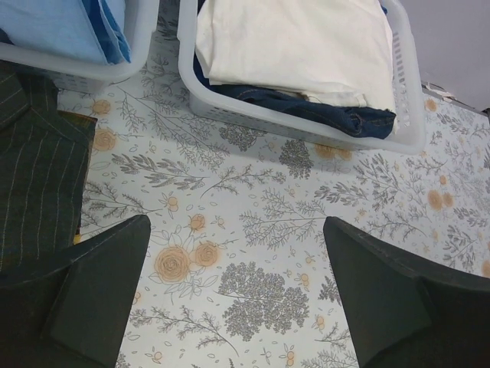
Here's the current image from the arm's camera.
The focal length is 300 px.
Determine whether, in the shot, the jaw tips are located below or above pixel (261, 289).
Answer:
above
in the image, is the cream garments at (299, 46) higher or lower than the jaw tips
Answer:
higher
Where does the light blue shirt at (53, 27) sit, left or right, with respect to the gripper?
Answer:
left
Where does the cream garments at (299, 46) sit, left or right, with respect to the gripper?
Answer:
right
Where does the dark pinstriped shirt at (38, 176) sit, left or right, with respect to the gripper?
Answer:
left
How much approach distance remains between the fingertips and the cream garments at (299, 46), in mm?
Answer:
282mm
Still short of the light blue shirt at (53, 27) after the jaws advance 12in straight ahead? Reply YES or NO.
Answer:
NO
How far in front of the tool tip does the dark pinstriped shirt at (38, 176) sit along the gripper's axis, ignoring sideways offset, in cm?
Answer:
7.8cm
